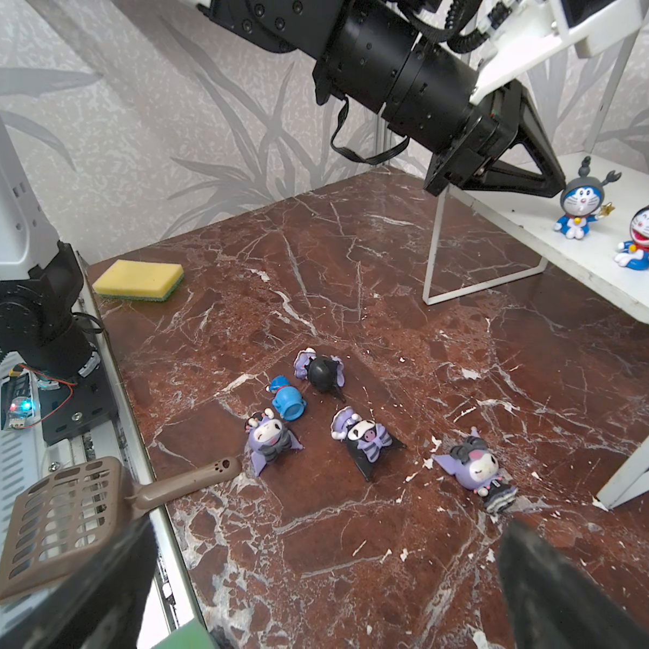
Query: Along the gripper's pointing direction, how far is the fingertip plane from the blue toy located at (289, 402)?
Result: 24.1 cm
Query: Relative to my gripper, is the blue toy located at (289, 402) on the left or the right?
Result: left
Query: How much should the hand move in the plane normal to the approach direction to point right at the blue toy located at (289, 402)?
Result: left by 2.9 cm, down by 14.6 cm
